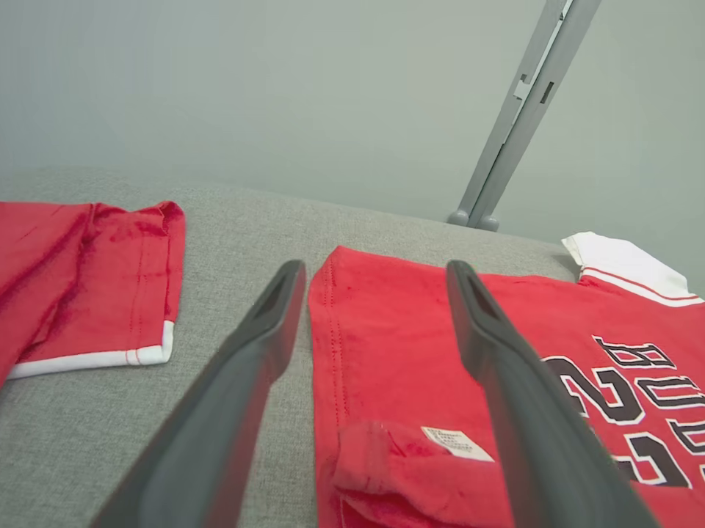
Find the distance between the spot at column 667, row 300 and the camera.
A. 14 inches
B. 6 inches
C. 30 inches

A. 14 inches

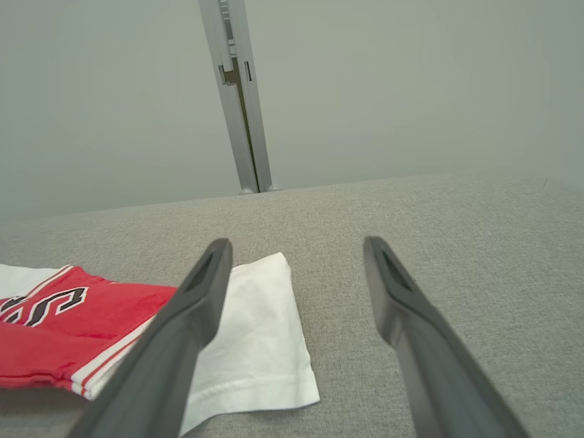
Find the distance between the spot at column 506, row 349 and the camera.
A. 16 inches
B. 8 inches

B. 8 inches

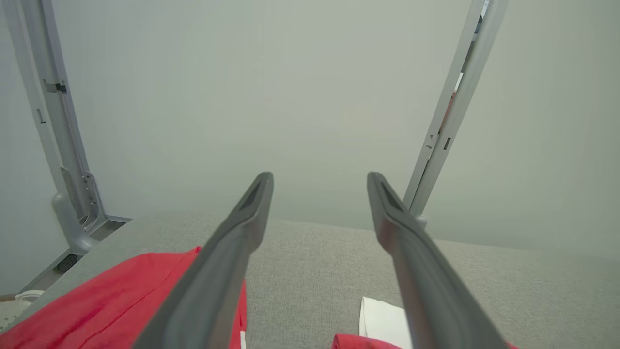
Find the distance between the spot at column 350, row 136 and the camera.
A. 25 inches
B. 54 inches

A. 25 inches

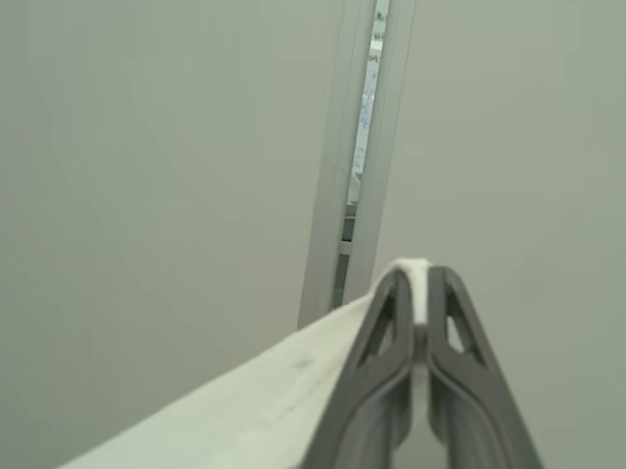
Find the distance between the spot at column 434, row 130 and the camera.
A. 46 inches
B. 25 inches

B. 25 inches

